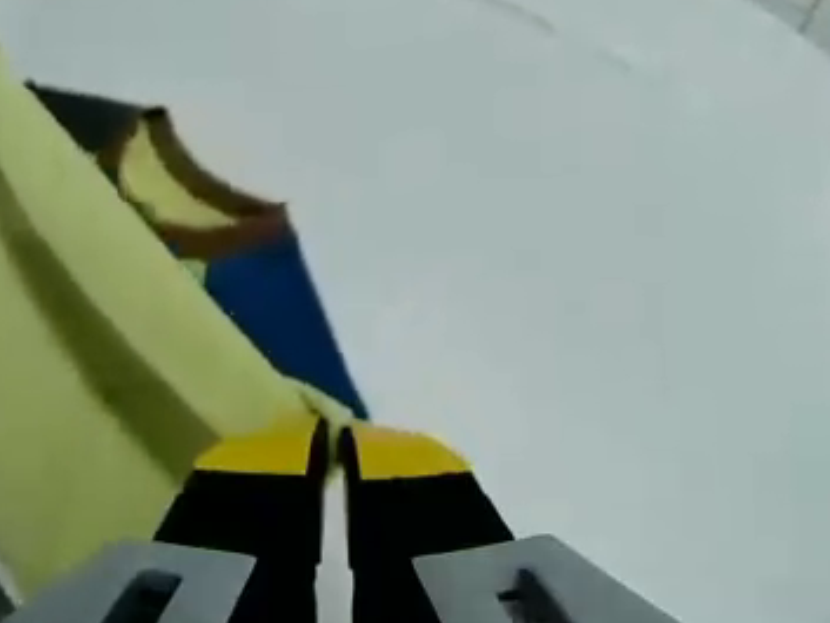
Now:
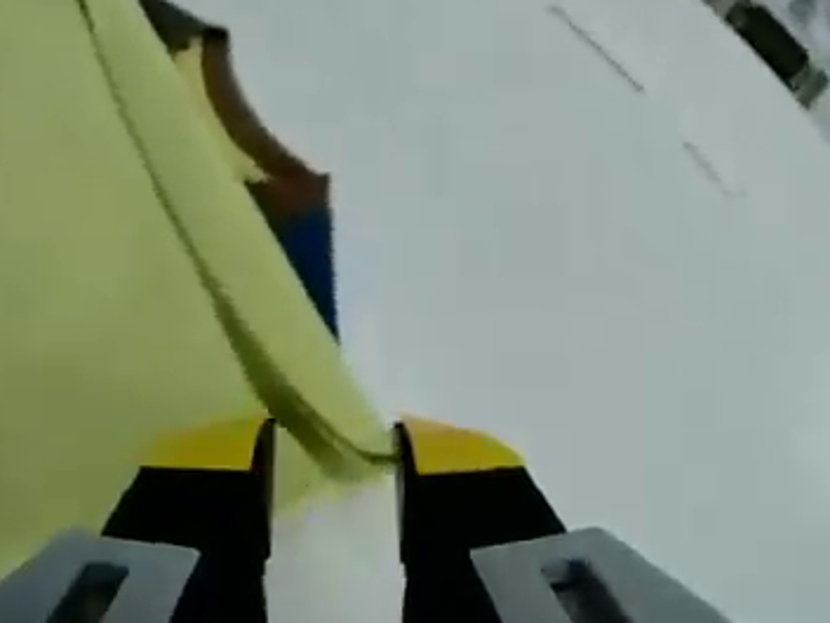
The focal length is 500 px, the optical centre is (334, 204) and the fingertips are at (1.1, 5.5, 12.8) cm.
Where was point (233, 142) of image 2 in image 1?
[197, 201]
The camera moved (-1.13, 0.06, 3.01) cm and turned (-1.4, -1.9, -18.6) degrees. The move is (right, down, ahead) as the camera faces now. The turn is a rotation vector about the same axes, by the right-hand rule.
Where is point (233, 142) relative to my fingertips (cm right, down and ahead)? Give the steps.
In image 1: (197, 201)
Lens distortion: small
With the camera's turn undone = (197, 201) rotated by (1.4, 1.9, 18.6) degrees = (224, 148)
Shift in x = 224 - 233 = -9 px, too small to triangulate
Depth ≈ 23.5 cm
Right of the camera = (x - centre x) · depth / focal length = (233 - 334) · 23.5 / 500 = -4.7 cm
Down from the camera = (y - centre y) · depth / focal length = (142 - 204) · 23.5 / 500 = -2.9 cm
Offset = (right, down, depth) - fingertips = (-4.7, -2.9, 23.5) - (1.1, 5.5, 12.8) = (-5.8, -8.4, 10.7) cm
Between the fingers? no
